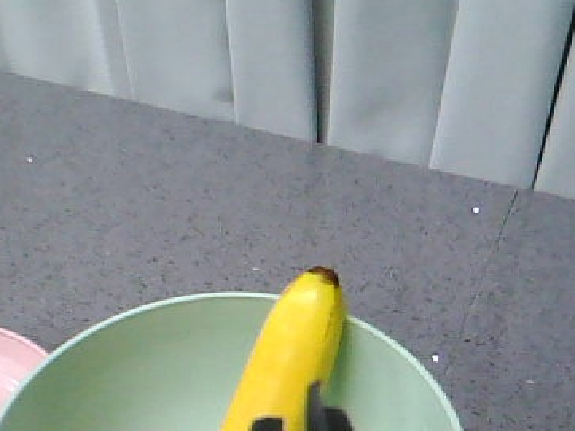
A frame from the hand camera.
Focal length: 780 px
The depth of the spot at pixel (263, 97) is 0.739 m.
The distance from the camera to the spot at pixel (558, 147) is 0.655 m.
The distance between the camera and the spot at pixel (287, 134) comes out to 0.753 m.
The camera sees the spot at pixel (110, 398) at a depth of 0.386 m.
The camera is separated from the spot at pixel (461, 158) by 0.696 m.
